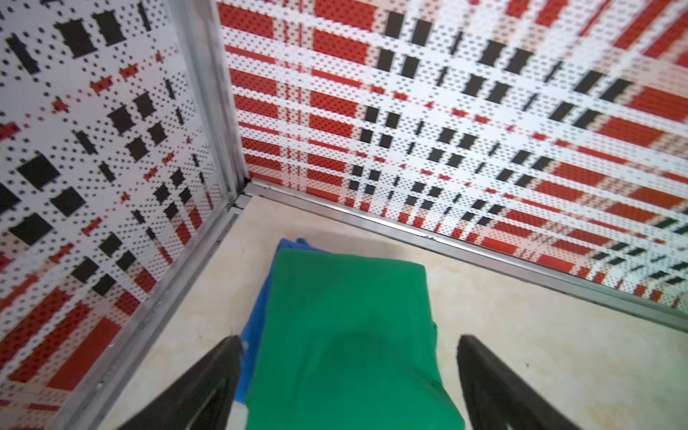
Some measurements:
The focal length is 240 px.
Could you estimate how far point [358, 271] is from the camera? Reply in plain English. Point [358, 271] sits 0.31 m from the camera.
What's the camera's distance to point [450, 272]? Reply in plain English. The estimated depth of point [450, 272] from the camera is 0.41 m.
Is the camera closer to point [114, 25] than to point [180, 65]? Yes
Has point [276, 88] got more than 0.5 m of space between it and the camera? No
Which one is more distant from the lens: point [131, 67] or point [267, 191]? Reply in plain English. Of point [131, 67] and point [267, 191], the more distant from the viewpoint is point [267, 191].
Quick check: how far is point [131, 67] from point [267, 191]? Reply in plain English. The Euclidean distance from point [131, 67] to point [267, 191] measures 0.25 m.
